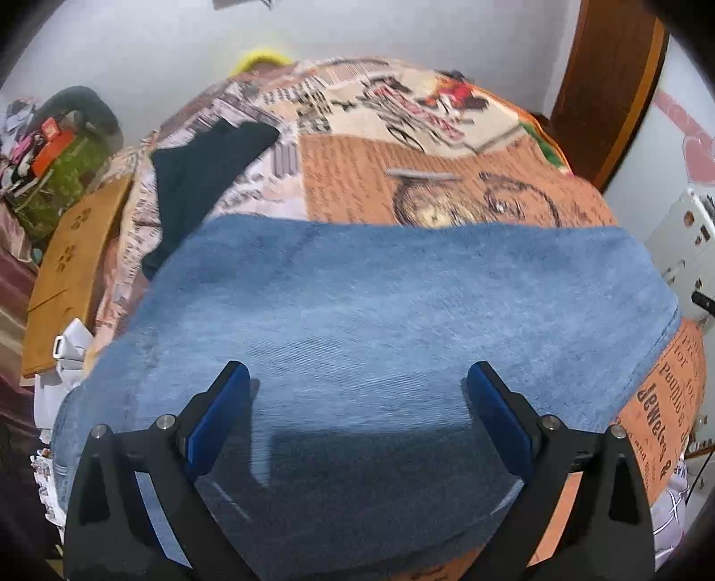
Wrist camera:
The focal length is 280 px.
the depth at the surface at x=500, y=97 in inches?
57.4
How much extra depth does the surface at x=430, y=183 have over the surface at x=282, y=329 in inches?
6.9
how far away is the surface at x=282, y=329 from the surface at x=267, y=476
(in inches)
3.2
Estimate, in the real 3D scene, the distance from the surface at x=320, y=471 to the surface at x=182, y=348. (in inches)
4.5
